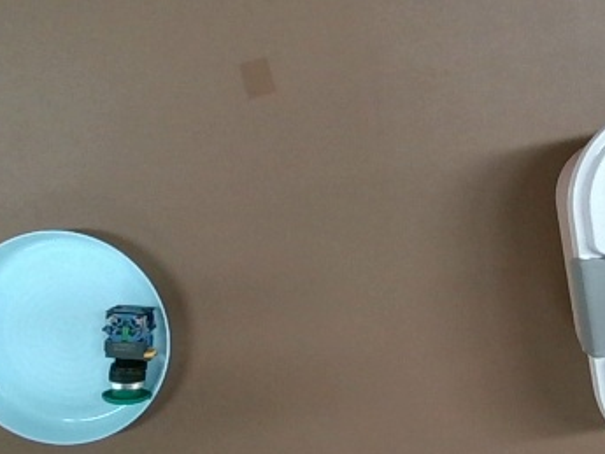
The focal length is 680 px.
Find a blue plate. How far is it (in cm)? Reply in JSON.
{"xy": [30, 305], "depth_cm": 57.5}
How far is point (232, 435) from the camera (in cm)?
59.6
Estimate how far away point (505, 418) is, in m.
0.598
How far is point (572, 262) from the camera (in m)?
0.440
